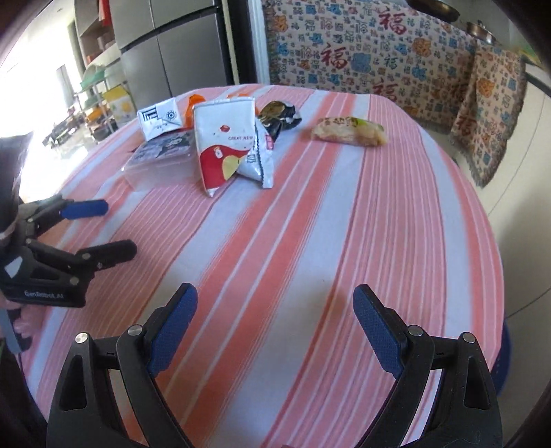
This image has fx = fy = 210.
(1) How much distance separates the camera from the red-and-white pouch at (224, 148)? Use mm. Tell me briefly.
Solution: From the lens, the red-and-white pouch at (224, 148) is about 163 mm away.
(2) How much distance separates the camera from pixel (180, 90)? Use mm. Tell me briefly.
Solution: From the lens, pixel (180, 90) is about 967 mm away.
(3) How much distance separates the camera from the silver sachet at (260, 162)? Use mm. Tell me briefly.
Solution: From the lens, the silver sachet at (260, 162) is about 181 mm away.
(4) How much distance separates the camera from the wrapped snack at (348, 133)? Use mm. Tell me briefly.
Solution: From the lens, the wrapped snack at (348, 133) is about 213 mm away.
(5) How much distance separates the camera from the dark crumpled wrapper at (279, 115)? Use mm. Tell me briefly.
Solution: From the lens, the dark crumpled wrapper at (279, 115) is about 227 mm away.
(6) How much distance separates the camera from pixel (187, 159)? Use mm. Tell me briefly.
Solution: From the lens, pixel (187, 159) is about 176 mm away.
